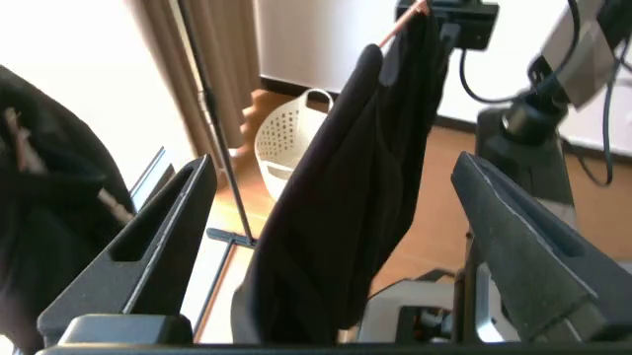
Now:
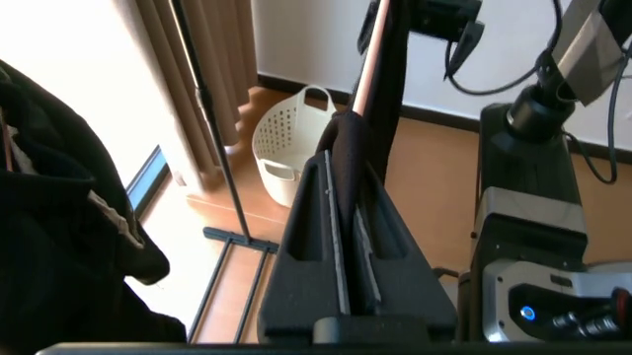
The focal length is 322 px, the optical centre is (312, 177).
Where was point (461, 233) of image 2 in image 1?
[459, 234]
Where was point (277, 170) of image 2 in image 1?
[279, 171]
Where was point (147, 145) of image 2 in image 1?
[153, 147]
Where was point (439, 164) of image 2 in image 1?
[440, 166]
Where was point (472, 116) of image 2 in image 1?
[471, 120]
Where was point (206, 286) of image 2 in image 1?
[209, 286]
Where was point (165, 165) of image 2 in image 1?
[169, 165]
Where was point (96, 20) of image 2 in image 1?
[104, 25]
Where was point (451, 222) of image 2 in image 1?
[452, 224]
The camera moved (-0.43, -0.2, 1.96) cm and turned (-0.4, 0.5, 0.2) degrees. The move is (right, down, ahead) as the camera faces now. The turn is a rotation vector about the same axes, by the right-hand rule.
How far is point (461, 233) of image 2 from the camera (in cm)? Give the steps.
Match in image 1: (459, 234)
Lens distortion: small
Corrected for the turn = (459, 234) rotated by (0.4, -0.5, -0.2) degrees = (456, 231)
Disparity in x = 456 - 461 = -5 px, too small to triangulate
Depth ≈ 140.2 cm
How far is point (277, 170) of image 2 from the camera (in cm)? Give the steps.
Match in image 1: (279, 171)
Lens distortion: small
Corrected for the turn = (279, 171) rotated by (0.4, -0.5, -0.2) degrees = (276, 169)
Disparity in x = 276 - 277 = -1 px, too small to triangulate
Depth ≈ 118.2 cm
